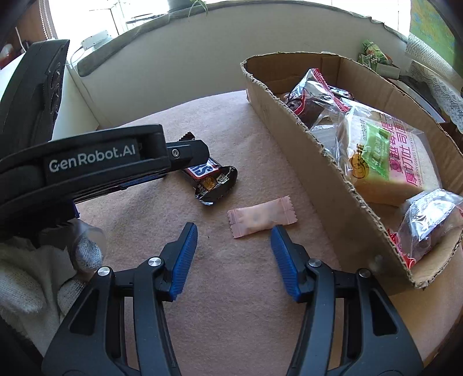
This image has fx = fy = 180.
Input: Which is at less depth: the small pink candy or the counter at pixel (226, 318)? Format: JSON
Output: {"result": "counter"}
Input: What is the longest measurement of the small pink candy (cm)? Format: JSON
Output: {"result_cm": 4.9}
Input: distance from the small pink candy at pixel (262, 217) to the counter (cm)? Format: JSON
Output: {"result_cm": 7.7}
